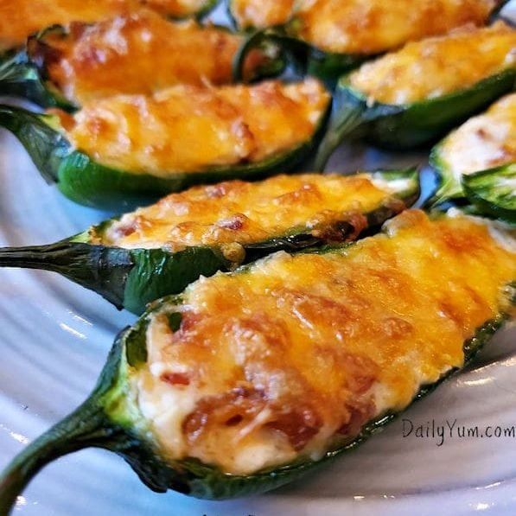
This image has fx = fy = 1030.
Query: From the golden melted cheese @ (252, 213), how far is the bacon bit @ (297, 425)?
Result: 5.3 cm
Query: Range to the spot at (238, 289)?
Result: 17.9 cm
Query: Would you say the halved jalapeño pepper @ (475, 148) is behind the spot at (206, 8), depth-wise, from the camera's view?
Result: no
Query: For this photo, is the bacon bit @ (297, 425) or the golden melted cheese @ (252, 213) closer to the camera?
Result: the bacon bit
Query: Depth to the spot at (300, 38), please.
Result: 25.5 cm
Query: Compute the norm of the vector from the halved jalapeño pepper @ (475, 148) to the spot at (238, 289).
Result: 7.2 cm
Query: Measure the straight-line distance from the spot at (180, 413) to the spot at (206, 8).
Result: 15.0 cm
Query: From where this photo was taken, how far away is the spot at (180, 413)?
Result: 16.3 cm
